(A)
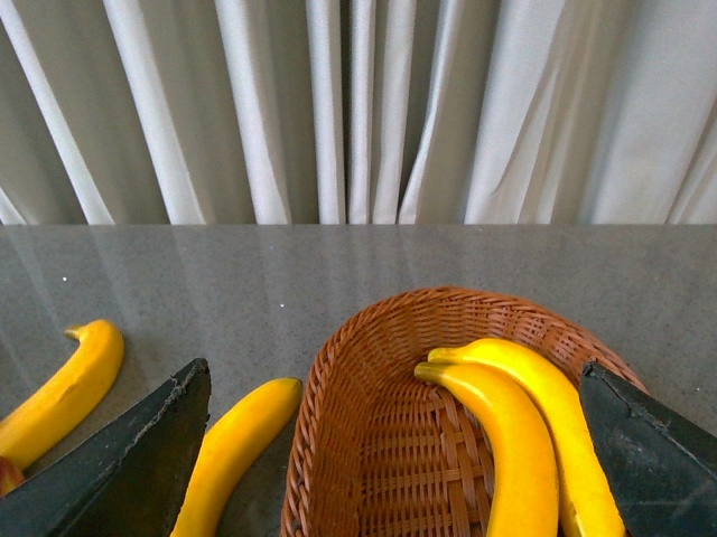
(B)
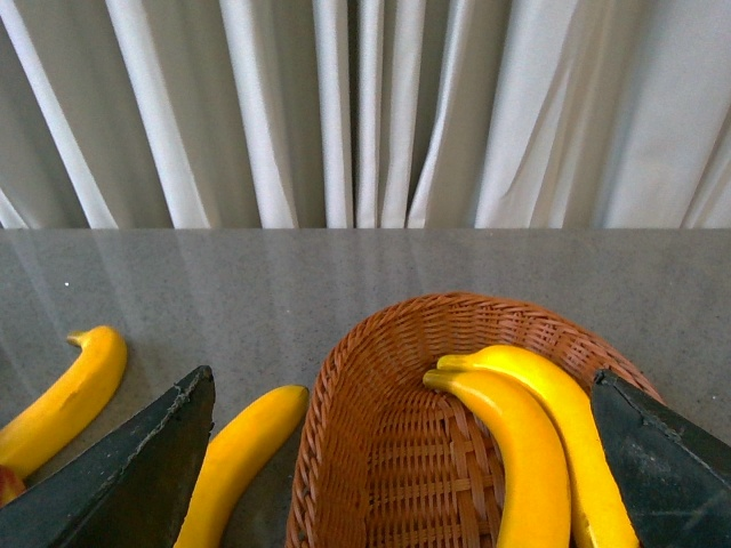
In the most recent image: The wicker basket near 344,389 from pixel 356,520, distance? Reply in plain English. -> 3.4 inches or so.
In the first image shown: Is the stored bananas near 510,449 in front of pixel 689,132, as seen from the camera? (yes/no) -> yes
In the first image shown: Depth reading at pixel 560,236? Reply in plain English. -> Roughly 25.0 inches from the viewpoint.
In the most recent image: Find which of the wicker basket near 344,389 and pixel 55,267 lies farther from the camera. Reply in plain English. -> Pixel 55,267 lies farther out.
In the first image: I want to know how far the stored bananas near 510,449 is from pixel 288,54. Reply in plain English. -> Straight line: 20.5 inches.
